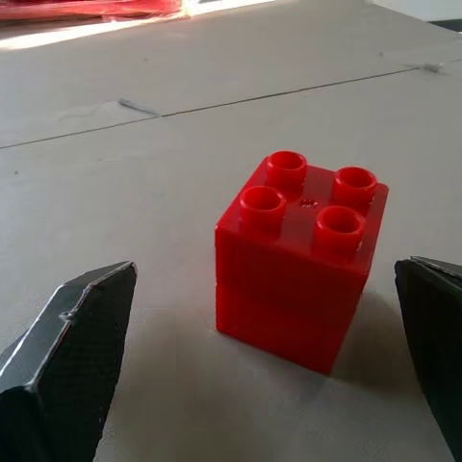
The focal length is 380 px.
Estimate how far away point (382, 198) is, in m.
0.089
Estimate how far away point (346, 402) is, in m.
0.088
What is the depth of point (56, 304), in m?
0.069
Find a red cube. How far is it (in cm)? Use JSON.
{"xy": [300, 261], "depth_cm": 7.9}
